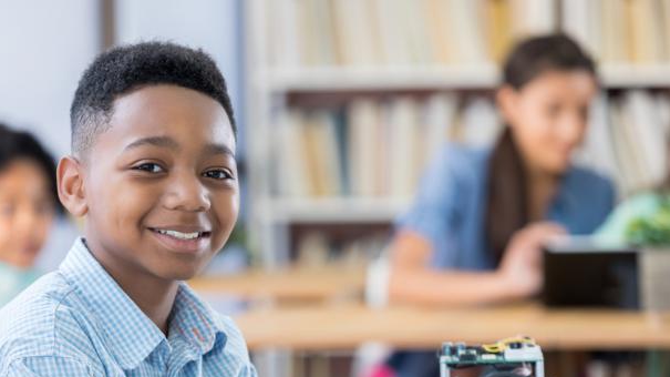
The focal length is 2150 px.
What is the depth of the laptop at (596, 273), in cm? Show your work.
Edges: (543, 272), (638, 272)
Actual size: about 16.4 cm
Apparent size = 638 - 543 = 95 px
Distance from the camera = focal length * actual size / apparent size = 2150 * 16.4 / 95 = 371.2 cm
